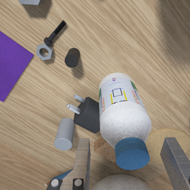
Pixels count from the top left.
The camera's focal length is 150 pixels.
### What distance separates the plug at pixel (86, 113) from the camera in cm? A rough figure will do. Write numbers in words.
Twenty-two centimetres.

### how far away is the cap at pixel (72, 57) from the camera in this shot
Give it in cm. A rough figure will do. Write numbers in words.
Nineteen centimetres.

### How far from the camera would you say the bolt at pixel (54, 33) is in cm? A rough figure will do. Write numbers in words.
Nineteen centimetres.

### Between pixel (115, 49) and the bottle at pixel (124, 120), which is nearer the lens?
The bottle at pixel (124, 120).

